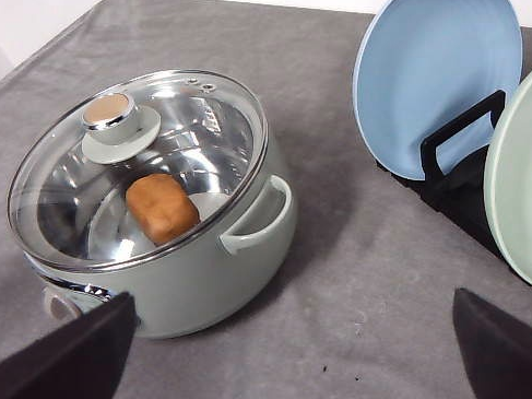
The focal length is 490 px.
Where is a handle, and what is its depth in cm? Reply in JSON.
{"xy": [235, 243], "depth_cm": 38.3}
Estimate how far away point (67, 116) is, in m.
0.499
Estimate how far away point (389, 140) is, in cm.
48.7
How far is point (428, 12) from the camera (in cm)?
46.9
